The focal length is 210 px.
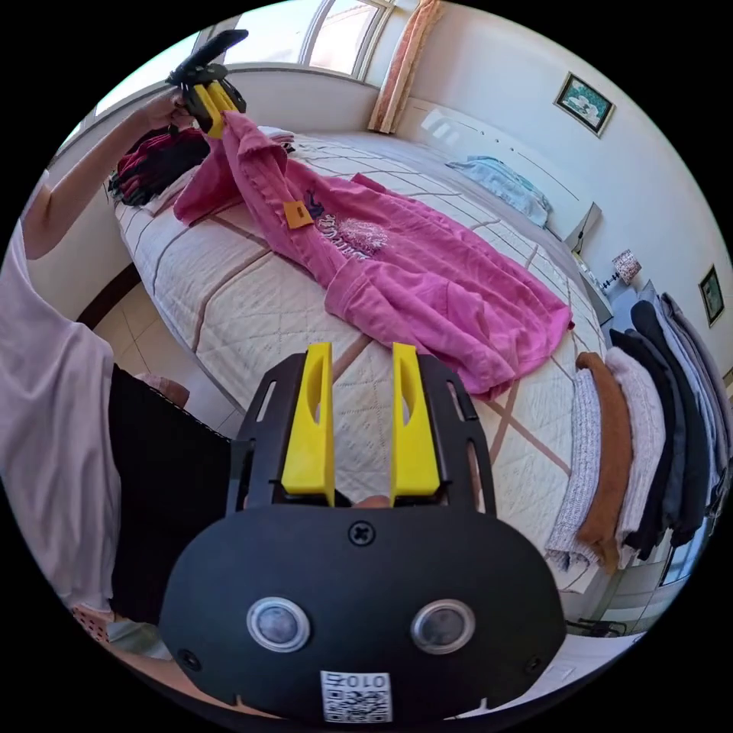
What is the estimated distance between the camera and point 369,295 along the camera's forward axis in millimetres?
197

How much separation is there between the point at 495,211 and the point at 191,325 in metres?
1.073

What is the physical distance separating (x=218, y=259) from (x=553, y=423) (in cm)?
50.0

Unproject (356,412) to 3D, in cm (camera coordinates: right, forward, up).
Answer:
(-1.0, 18.4, -3.5)

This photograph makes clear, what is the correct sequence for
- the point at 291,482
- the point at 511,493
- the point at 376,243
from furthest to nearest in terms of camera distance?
the point at 376,243, the point at 511,493, the point at 291,482

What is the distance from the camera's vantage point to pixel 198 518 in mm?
152

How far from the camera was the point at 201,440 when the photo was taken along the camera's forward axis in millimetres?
200

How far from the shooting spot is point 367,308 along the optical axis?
0.195 m

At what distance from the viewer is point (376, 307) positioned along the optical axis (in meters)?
0.195

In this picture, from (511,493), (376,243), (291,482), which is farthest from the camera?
(376,243)

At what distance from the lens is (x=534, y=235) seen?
690 millimetres

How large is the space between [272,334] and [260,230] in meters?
0.177

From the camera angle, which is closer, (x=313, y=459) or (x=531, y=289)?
(x=313, y=459)

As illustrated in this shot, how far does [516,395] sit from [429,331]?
143 mm

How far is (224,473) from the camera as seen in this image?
0.192m

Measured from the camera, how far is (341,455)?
18.4 cm

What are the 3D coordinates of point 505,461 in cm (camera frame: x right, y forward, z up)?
(14.7, 18.8, -9.4)

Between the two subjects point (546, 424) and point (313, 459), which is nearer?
point (313, 459)

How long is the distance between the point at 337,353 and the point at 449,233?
0.932 feet

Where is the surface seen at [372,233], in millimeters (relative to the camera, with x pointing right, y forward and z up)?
(7, 257, 191)

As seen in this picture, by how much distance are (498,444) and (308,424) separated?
8.13 inches

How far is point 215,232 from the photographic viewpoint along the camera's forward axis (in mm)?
229
